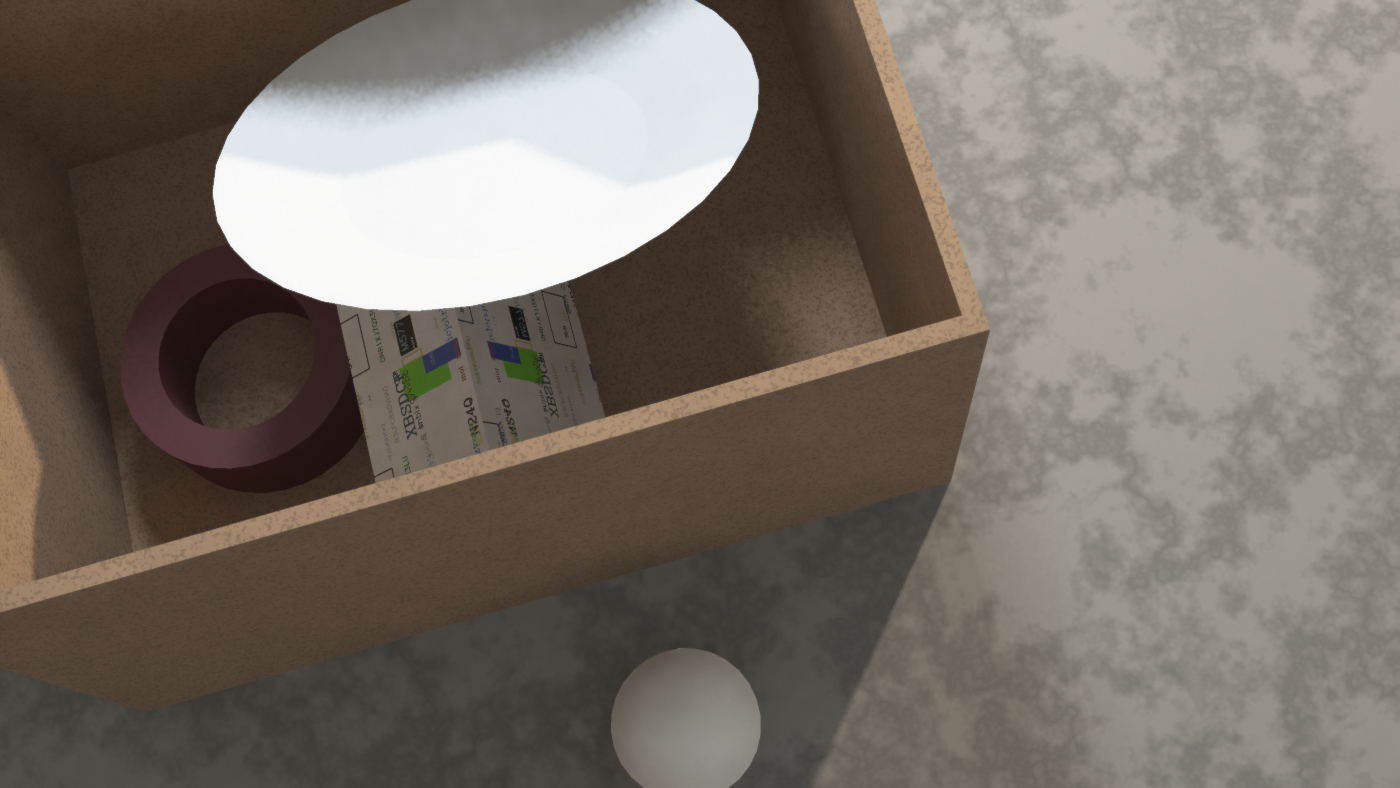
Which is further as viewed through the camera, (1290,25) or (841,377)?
(1290,25)

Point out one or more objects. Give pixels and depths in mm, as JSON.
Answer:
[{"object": "ball", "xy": [686, 721], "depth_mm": 721}]

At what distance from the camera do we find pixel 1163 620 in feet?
2.57

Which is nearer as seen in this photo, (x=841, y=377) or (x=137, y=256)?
(x=841, y=377)

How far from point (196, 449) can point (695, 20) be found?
305mm

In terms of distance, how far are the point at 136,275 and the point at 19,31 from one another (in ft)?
0.48

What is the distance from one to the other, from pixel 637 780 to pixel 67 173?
445mm

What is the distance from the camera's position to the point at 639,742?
28.61 inches

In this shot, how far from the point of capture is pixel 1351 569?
784 millimetres

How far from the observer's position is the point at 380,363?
752mm

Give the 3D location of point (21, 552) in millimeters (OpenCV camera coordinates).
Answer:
(-280, 65, 699)

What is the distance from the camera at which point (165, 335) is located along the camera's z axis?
0.81m

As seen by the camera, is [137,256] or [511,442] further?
[137,256]

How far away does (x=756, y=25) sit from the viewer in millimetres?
888

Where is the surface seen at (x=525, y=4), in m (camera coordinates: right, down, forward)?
(-0.081, -0.180, 0.781)

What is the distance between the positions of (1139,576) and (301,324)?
16.93 inches

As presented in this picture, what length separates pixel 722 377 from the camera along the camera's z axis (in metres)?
0.83

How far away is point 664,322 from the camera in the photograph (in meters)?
0.84
